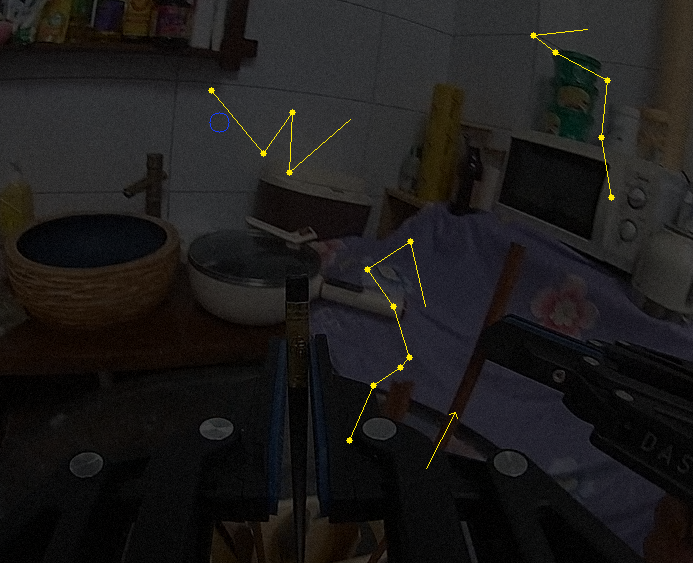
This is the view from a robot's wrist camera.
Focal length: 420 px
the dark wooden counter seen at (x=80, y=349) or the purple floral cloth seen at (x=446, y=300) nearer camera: the dark wooden counter
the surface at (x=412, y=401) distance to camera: 0.71 meters
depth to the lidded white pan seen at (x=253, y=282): 0.77 meters
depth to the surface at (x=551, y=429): 0.71 meters
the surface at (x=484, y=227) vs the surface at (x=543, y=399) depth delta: 0.29 meters
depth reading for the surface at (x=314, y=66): 1.09 meters
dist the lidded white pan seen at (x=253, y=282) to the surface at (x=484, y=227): 0.62 meters
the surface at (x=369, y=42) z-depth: 1.13 meters
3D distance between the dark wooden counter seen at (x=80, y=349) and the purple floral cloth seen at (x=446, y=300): 0.77 meters
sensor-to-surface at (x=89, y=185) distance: 0.92 meters
